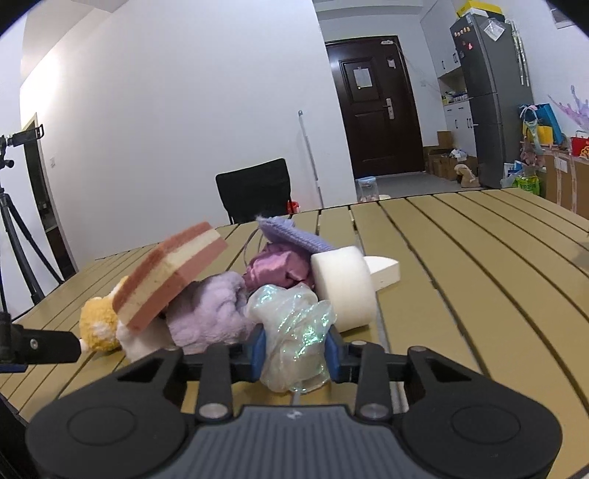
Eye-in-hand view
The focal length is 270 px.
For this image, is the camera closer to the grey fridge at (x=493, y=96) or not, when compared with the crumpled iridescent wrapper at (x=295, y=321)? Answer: Nope.
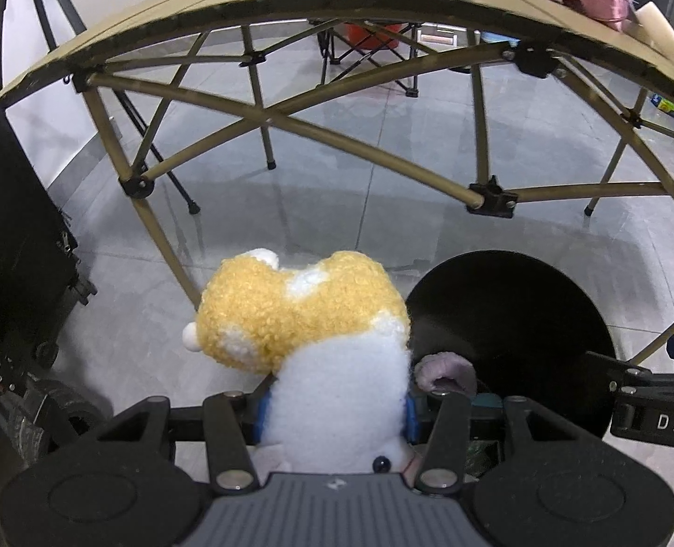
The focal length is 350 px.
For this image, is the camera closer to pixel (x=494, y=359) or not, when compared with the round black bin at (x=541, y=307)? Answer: Nope.
